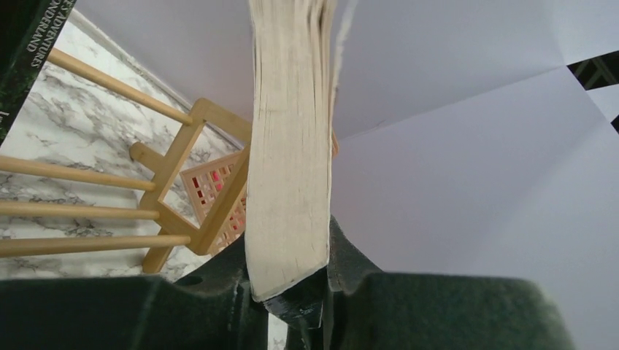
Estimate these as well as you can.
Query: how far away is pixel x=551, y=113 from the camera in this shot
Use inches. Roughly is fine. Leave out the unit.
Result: 33
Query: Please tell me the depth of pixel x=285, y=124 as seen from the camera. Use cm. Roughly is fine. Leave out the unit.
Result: 10
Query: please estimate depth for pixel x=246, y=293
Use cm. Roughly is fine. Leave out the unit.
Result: 8
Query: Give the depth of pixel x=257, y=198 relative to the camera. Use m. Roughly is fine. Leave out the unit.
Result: 0.10
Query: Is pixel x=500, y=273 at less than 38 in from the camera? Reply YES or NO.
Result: YES.
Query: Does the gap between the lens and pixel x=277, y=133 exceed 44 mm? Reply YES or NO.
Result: YES.
